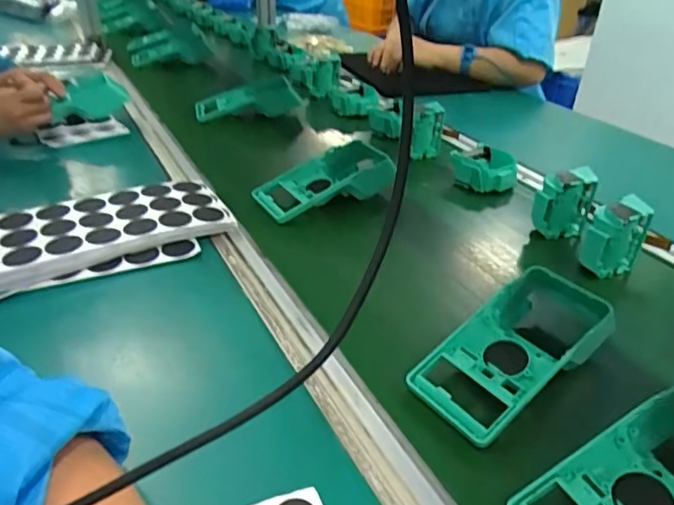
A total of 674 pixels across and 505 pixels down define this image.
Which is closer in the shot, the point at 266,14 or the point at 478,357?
the point at 478,357

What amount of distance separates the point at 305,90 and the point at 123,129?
37.6 cm

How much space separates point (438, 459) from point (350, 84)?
92.0cm

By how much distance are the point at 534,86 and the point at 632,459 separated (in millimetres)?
961

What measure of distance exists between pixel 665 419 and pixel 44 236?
0.579 m

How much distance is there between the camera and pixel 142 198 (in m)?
0.618

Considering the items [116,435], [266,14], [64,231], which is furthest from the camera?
[266,14]

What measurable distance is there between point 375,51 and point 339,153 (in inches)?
23.81

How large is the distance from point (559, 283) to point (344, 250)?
0.247m

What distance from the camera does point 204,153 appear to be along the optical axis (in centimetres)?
99.2

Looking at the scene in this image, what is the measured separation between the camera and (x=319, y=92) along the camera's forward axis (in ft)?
3.481

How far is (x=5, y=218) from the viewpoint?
1.872 feet

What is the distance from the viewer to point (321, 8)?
6.636 ft

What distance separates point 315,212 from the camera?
0.681 meters

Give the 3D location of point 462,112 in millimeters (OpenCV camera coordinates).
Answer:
(258, -288, 1093)

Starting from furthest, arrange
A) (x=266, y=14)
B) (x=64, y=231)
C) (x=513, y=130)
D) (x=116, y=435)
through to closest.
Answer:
(x=266, y=14) > (x=513, y=130) > (x=64, y=231) > (x=116, y=435)

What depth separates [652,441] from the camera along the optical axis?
38.6 cm

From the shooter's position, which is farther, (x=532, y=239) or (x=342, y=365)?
(x=532, y=239)

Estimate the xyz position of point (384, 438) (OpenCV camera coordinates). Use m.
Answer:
(0.035, 0.138, 0.393)

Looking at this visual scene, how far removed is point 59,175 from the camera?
0.782 metres

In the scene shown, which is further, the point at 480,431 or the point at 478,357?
the point at 478,357

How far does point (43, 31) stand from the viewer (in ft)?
5.190

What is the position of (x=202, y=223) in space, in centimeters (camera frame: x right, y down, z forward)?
(-15.0, -3.2, 59.3)
